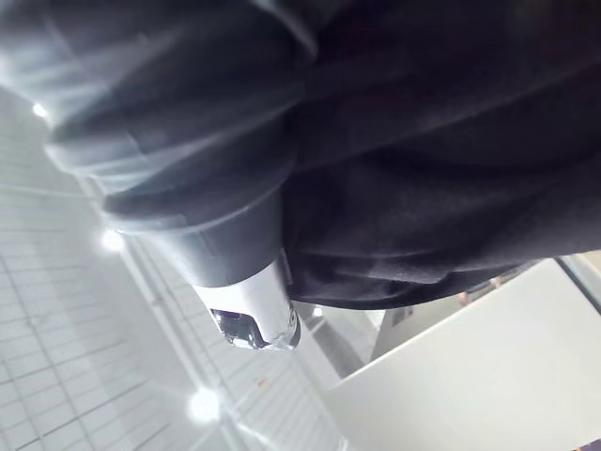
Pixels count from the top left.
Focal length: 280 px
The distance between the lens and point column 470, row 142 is 0.064 m.
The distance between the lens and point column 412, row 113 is 0.061 m.
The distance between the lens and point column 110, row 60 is 0.039 m.
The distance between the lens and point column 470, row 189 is 0.067 m.
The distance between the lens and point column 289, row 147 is 0.063 m.
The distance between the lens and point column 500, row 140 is 0.064 m.
